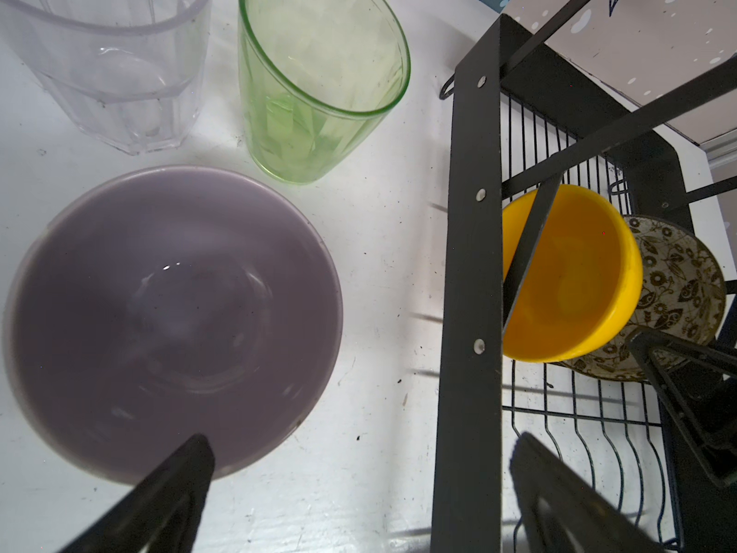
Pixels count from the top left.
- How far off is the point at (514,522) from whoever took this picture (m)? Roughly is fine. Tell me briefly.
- The depth is 0.24m.
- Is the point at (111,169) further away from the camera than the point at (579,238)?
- No.
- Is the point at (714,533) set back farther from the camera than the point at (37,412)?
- Yes.
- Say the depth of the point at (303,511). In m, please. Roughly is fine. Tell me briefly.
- Approximately 0.18m.
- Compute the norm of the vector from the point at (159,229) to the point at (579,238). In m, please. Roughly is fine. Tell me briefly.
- It comes to 0.24m.
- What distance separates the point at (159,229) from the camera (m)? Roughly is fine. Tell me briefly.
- 0.14m, roughly.
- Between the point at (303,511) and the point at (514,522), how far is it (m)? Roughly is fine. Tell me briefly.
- 0.16m
